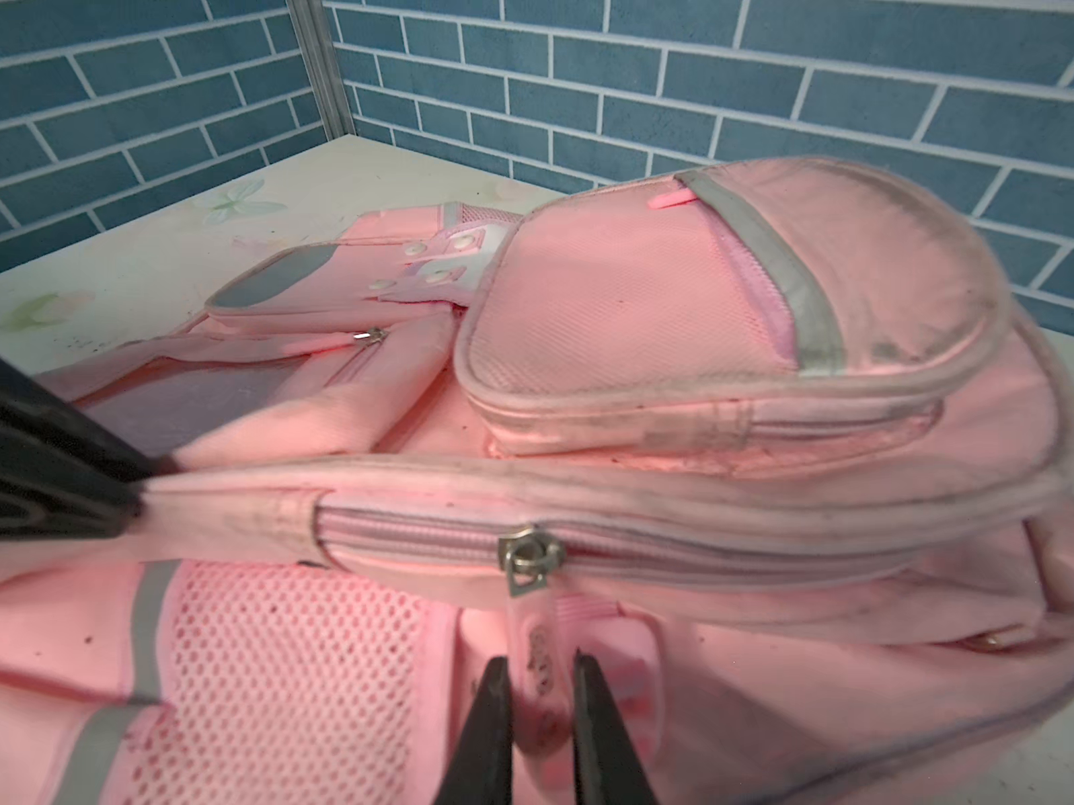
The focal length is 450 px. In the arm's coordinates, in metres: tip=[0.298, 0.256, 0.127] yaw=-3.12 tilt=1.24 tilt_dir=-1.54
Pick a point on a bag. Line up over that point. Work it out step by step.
Bag: at (684, 428)
Where the gripper would land: (531, 680)
Offset right in the image ≈ 0.035 m
Offset up in the image ≈ 0.040 m
Image right, in the arm's axes = (cos(yaw), sin(yaw)) = (cos(-3.12), sin(-3.12)) = (-1.000, -0.022)
Image up, in the arm's axes = (-sin(yaw), cos(yaw)) = (0.022, -1.000)
Move = offset right · image right + offset up · image up = 0.035 · (-1.000, -0.022) + 0.040 · (0.022, -1.000) = (-0.034, -0.041) m
New position = tip + move = (0.298, 0.256) + (-0.034, -0.041) = (0.264, 0.215) m
Length of the move = √((-0.034)² + (-0.041)²) = 0.053 m
Lined up before moving (within 0.02 m)? 0.053 ≥ 0.02, so no
